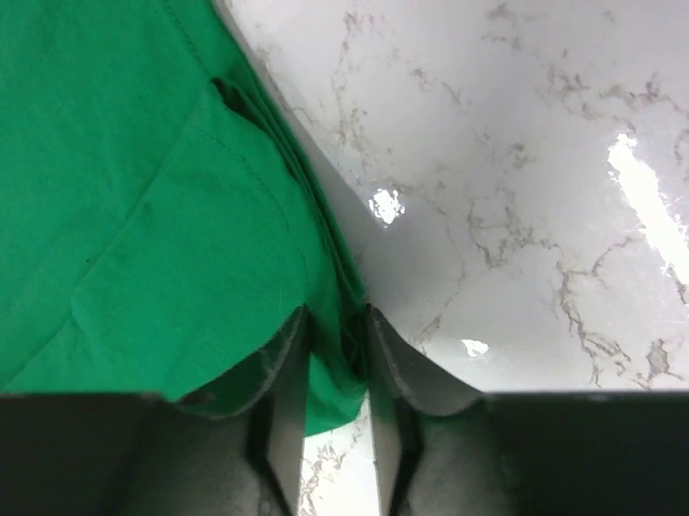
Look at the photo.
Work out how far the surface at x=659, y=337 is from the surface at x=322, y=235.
4.0 in
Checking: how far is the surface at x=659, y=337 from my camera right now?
4.5 in
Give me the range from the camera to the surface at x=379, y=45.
4.6 in
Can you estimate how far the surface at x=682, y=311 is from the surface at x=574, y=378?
1.4 in
